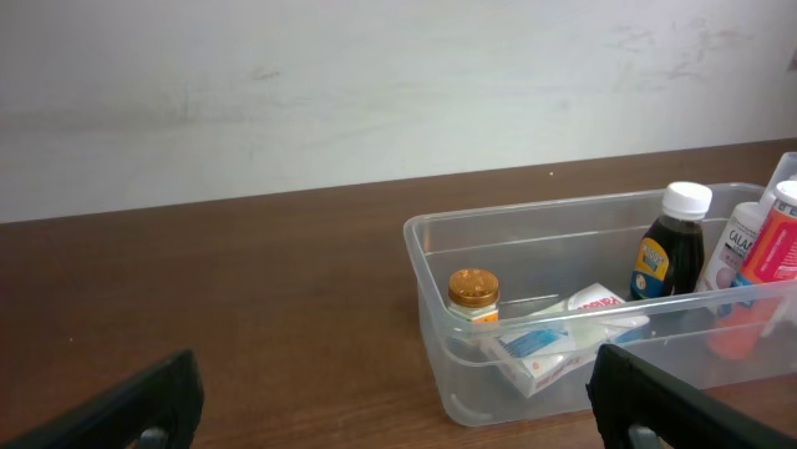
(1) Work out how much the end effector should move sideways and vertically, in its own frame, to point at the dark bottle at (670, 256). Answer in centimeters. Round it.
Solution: Shift 22 centimeters to the right and 9 centimeters down.
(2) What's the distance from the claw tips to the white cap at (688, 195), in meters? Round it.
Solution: approx 0.31 meters
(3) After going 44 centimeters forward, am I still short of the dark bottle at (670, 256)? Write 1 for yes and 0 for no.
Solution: 0
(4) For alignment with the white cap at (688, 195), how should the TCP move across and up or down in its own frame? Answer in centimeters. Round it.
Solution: To line the gripper up with the white cap at (688, 195) in its own frame, it should move 22 centimeters to the right and 4 centimeters down.
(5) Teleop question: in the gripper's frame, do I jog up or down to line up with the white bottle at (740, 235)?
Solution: It's down in the gripper's frame.
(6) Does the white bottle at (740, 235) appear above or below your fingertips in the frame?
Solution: The white bottle at (740, 235) appears above the fingertips in the frame.
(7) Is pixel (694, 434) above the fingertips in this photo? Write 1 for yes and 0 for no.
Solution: 0.
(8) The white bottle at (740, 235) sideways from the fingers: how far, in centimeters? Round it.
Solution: Around 27 centimeters to the right.
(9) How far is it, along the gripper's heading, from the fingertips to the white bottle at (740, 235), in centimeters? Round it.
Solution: About 21 centimeters.
